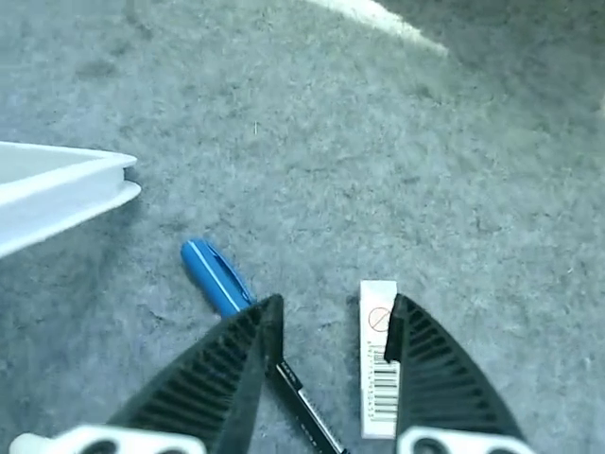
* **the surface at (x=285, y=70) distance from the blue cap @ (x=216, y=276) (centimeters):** 12
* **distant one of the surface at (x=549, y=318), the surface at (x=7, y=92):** surface at (x=7, y=92)
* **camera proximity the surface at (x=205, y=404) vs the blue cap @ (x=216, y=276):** surface at (x=205, y=404)
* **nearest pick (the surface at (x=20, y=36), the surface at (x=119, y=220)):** surface at (x=119, y=220)
